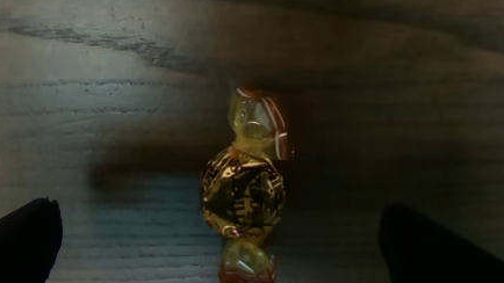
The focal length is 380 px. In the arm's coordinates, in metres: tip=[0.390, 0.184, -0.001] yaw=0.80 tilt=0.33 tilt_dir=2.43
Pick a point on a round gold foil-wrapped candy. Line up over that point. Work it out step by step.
Round gold foil-wrapped candy: pixel (244, 196)
Going straight down, the gripper lands at: (225, 202)
Error right in the picture ≈ 0.006 m
Error up in the picture ≈ 0.003 m
Picture right, in the arm's axes = (cos(yaw), sin(yaw)) = (cos(0.80), sin(0.80)) = (0.697, 0.717)
Picture up, in the arm's axes = (-sin(yaw), cos(yaw)) = (-0.717, 0.697)
Move = error right · picture right + error up · picture up = 0.006 · (0.697, 0.717) + 0.003 · (-0.717, 0.697) = (0.002, 0.006) m
Target = tip + move = (0.390, 0.184) + (0.002, 0.006) = (0.392, 0.190) m
Length of the move = √(0.002² + 0.006²) = 0.006 m
Lined up to begin with (within 0.02 m)? 0.006 < 0.02, so yes
